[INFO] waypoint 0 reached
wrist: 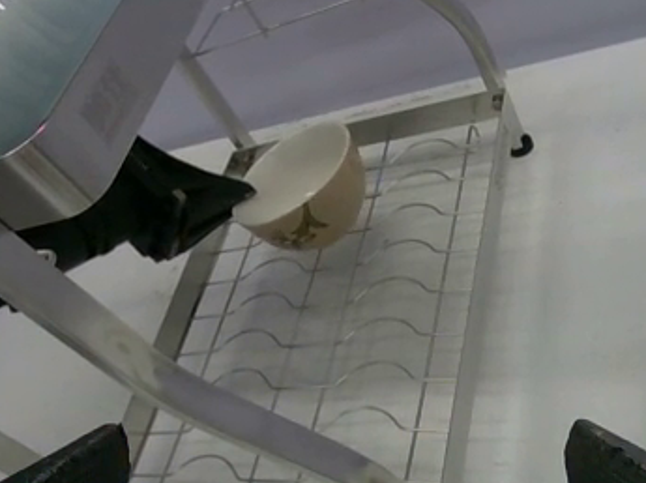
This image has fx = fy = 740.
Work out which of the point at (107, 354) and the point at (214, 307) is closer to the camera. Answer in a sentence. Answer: Between the point at (107, 354) and the point at (214, 307), the one closer to the camera is the point at (107, 354).
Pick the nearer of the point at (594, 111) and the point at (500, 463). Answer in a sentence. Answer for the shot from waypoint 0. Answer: For the point at (594, 111) versus the point at (500, 463), closer to the camera is the point at (500, 463).
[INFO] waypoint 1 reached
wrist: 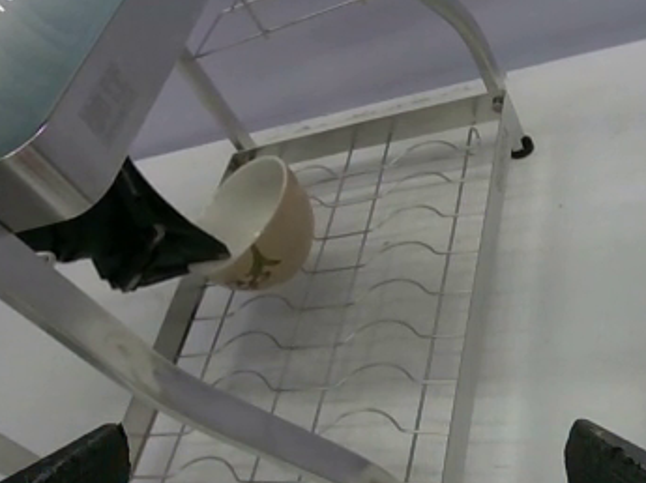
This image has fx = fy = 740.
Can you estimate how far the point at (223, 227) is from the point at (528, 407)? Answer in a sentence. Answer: The distance separating the point at (528, 407) and the point at (223, 227) is roughly 29.8 cm.
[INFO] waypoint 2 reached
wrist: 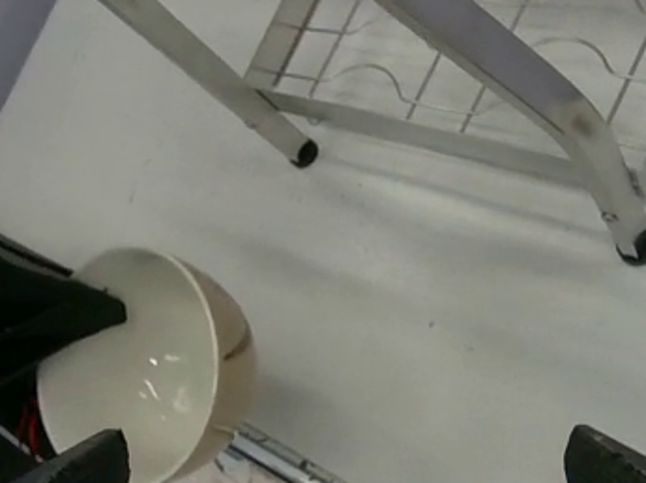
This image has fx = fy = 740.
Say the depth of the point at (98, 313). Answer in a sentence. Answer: Along the camera's viewing axis, the point at (98, 313) is 37.1 cm out.
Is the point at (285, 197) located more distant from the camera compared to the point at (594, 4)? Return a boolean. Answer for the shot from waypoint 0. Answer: False
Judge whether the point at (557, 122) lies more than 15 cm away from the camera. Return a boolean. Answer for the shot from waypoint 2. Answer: True
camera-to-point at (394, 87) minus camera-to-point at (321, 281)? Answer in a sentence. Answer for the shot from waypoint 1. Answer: From the viewpoint, the point at (394, 87) is farther than the point at (321, 281) by approximately 14.5 cm.
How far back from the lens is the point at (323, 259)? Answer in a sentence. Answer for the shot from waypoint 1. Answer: From where the picture was taken, the point at (323, 259) is about 69.5 cm away.
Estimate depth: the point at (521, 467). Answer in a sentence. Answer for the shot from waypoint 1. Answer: Measured from the camera, the point at (521, 467) is 47.7 cm away.
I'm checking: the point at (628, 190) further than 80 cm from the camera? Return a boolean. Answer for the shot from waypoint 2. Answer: False
